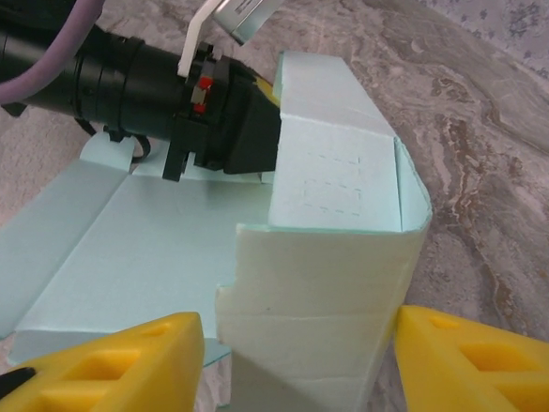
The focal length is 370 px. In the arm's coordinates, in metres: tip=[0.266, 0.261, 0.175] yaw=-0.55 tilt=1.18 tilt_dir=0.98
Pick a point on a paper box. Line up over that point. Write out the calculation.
Paper box: at (293, 259)
Spot straight below the gripper: (297, 325)
Offset right in the image ≈ -0.003 m
Offset up in the image ≈ 0.003 m
Image right, in the arm's axes = (cos(yaw), sin(yaw)) = (cos(-0.55), sin(-0.55)) = (0.853, -0.523)
Image up, in the arm's axes = (-sin(yaw), cos(yaw)) = (0.523, 0.853)
Move = offset right × image right + offset up × image up = -0.003 × (0.853, -0.523) + 0.003 × (0.523, 0.853) = (-0.001, 0.004) m
New position = tip + move = (0.266, 0.261) + (-0.001, 0.004) = (0.265, 0.265) m
Length of the move = √((-0.001)² + 0.004²) = 0.004 m
Already lined up (within 0.02 m)? 0.004 < 0.02, so yes
